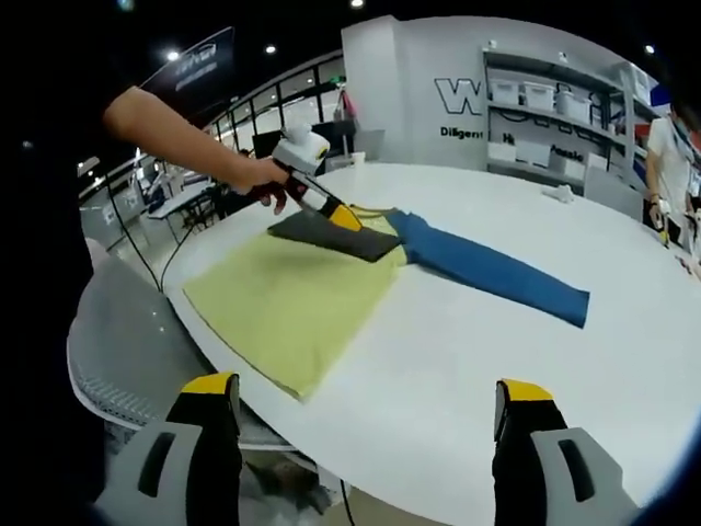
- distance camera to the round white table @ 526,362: 0.19m
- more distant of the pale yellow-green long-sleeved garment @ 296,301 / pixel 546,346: the pale yellow-green long-sleeved garment @ 296,301
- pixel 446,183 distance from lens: 0.75m
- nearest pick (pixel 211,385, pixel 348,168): pixel 211,385
